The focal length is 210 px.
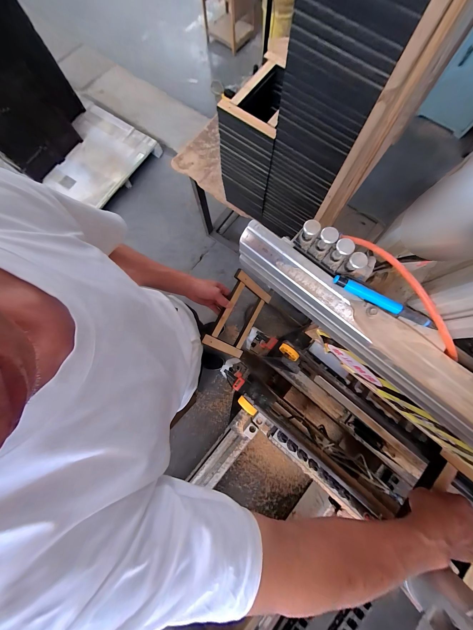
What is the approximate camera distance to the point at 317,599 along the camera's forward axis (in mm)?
217

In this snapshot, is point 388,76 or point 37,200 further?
point 388,76

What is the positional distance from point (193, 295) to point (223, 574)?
0.497m

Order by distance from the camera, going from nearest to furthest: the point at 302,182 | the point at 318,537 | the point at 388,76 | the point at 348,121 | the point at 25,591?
the point at 25,591 → the point at 318,537 → the point at 388,76 → the point at 348,121 → the point at 302,182

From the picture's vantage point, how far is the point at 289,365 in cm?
56.7

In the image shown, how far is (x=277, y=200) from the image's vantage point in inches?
27.92

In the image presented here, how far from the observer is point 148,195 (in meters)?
1.885

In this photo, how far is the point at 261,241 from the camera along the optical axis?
272 mm

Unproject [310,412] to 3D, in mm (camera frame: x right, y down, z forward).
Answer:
(490, 642, 1407)

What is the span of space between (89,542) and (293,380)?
2.929ft

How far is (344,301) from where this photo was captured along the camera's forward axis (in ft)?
0.834

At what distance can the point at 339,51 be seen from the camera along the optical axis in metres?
0.343

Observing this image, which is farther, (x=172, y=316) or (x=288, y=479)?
(x=288, y=479)

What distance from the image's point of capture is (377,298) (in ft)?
0.799

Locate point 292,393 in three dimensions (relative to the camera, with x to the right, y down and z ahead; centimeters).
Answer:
(38.4, 54.1, 146.9)

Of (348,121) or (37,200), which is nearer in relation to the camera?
(37,200)

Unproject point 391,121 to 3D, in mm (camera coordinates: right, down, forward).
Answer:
(276, -344, 381)

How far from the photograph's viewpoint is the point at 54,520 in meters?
0.147

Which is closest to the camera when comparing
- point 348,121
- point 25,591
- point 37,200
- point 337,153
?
point 25,591

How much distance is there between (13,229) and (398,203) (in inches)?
84.60

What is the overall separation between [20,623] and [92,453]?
86 millimetres

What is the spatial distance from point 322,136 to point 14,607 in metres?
0.729

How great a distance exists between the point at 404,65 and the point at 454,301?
0.364 metres
